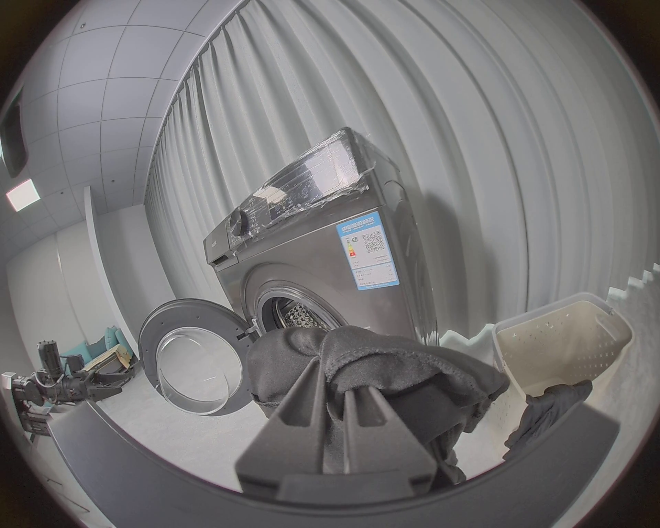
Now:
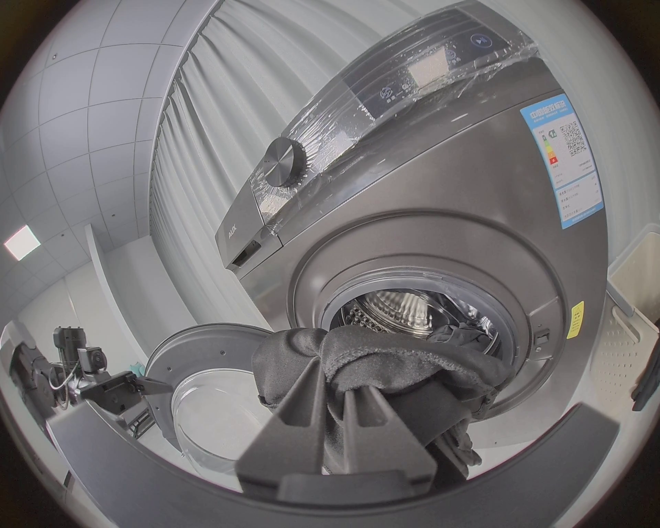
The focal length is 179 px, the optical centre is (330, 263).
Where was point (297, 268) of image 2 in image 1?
[246, 275]
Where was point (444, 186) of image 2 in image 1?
[300, 257]
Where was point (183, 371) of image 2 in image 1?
[167, 327]
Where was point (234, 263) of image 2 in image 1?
[213, 262]
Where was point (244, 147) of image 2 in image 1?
[240, 154]
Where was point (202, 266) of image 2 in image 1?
[188, 245]
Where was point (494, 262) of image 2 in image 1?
[328, 297]
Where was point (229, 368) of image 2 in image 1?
[199, 328]
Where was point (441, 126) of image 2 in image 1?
[299, 229]
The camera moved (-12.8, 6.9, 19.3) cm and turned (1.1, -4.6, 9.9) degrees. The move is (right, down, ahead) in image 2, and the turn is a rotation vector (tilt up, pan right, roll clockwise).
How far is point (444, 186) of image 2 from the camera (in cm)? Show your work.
In image 1: (300, 257)
Lens distortion: too large to triangulate
Estimated depth ≈ 13.2 cm
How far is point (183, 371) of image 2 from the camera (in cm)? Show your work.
In image 1: (167, 327)
Lens distortion: too large to triangulate
Estimated depth ≈ 25.4 cm
